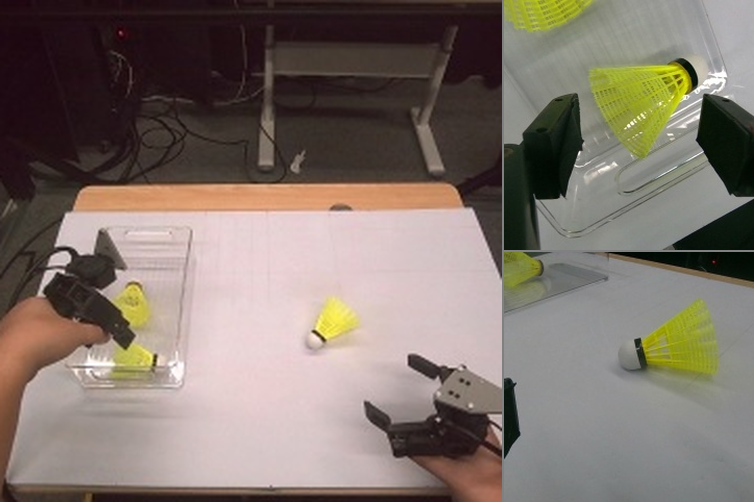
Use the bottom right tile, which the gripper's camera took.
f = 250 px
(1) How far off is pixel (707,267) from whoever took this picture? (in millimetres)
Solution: Around 1653 millimetres.
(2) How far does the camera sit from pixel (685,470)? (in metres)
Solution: Roughly 0.152 metres.
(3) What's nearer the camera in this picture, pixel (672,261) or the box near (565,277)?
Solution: The box near (565,277) is in front.
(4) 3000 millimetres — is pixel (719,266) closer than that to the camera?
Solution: Yes.
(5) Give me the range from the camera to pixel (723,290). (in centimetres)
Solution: Pixel (723,290) sits about 39.3 centimetres away.
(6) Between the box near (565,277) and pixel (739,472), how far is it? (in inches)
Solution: Roughly 13.8 inches.
